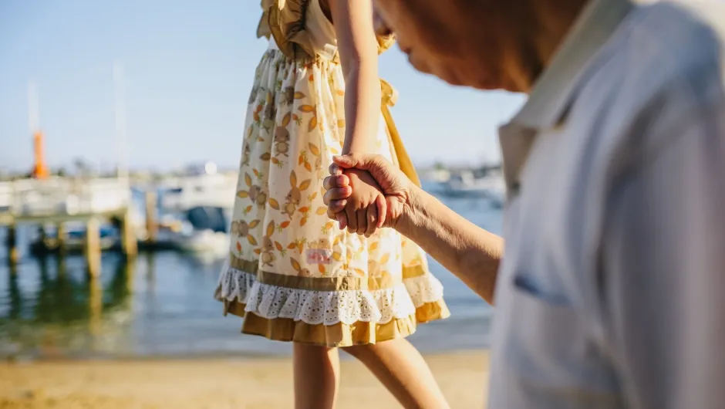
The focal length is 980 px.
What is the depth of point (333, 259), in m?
1.393
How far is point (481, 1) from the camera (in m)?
0.803
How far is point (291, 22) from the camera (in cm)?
144.3
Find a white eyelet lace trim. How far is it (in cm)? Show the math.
Position in the image: (328, 300)
Edges: (215, 295), (440, 299)
Span in pixels = sqrt((440 - 215)**2 + (299 - 295)**2) = 225 px
True span ~ 32.0 cm
Distance = focal length * true span / span in pixels = 980 * 32.0 / 225 = 139.4 cm
